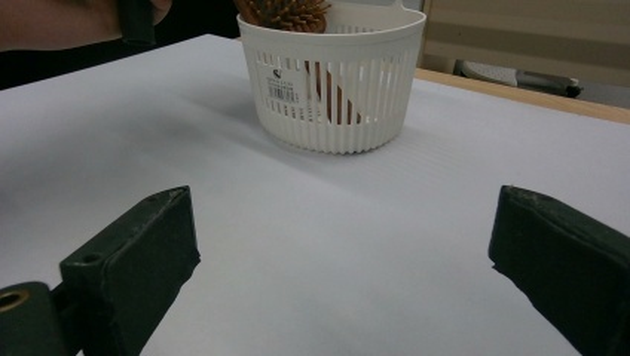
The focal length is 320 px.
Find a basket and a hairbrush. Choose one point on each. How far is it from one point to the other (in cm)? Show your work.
Basket: at (332, 77), depth ≈ 23.8 cm
Hairbrush: at (287, 15), depth ≈ 28.1 cm
Gap in the image plane ≈ 7.7 cm
Depth gap = 28.1 − 23.8 = 4.3 cm
Distance = √(gap in the image plane² + depth gap²) = √(7.7² + 4.3²) = 8.8 cm
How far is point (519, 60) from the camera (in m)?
1.234
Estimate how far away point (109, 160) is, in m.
0.287
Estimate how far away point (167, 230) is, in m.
0.073
